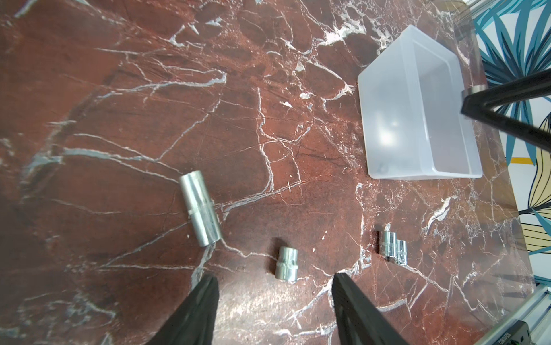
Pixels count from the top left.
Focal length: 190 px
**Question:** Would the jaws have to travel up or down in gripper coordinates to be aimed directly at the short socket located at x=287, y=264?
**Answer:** down

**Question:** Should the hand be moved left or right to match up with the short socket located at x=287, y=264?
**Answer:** right

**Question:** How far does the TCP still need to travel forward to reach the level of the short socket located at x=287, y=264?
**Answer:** 4.4 centimetres

